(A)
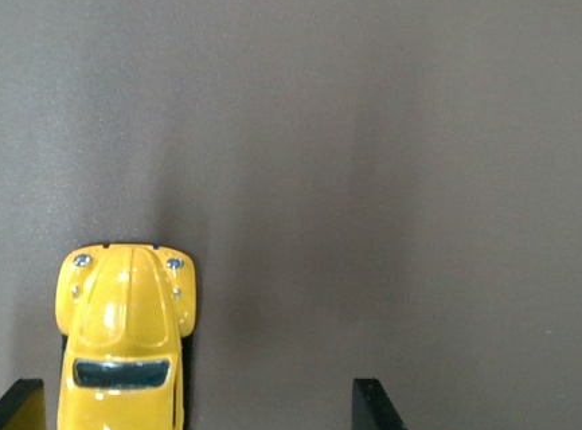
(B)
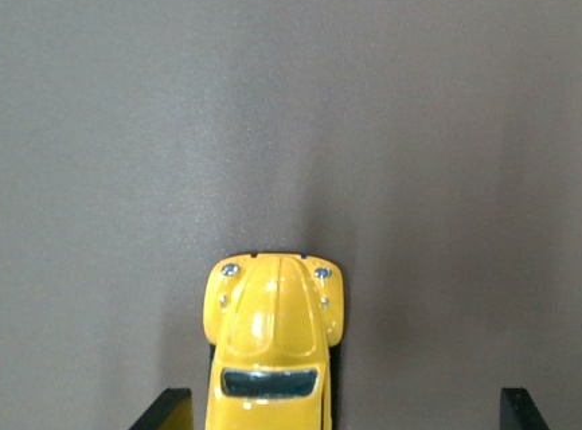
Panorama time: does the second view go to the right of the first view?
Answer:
No
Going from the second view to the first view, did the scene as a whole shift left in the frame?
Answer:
Yes
